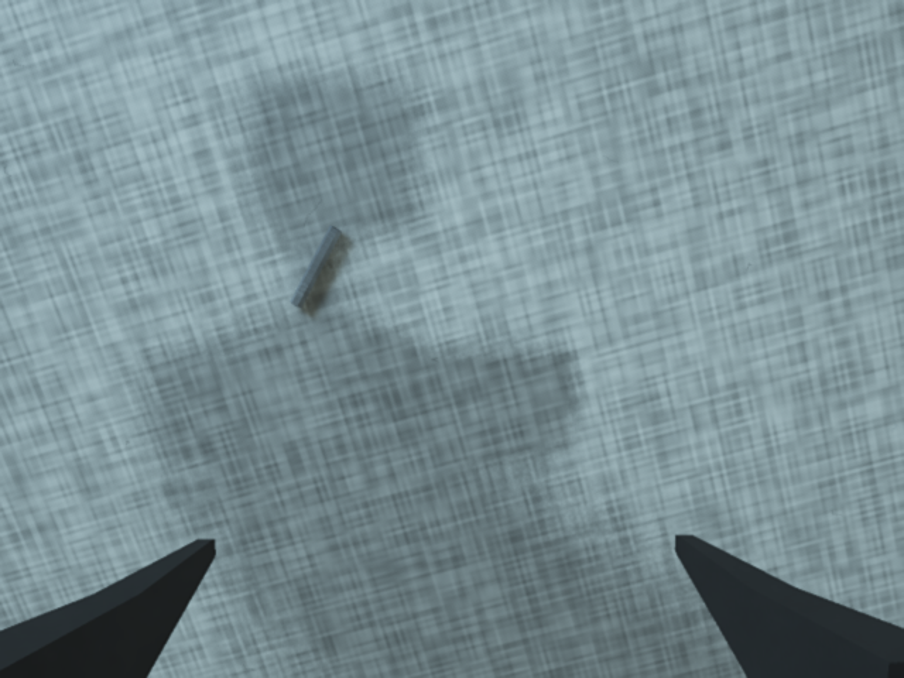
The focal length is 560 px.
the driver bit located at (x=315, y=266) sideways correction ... left: 0.06 m
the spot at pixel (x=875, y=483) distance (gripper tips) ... 0.27 m
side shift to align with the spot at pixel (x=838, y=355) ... right: 0.19 m
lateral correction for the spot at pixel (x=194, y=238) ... left
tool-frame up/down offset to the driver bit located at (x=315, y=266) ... up: 0.06 m
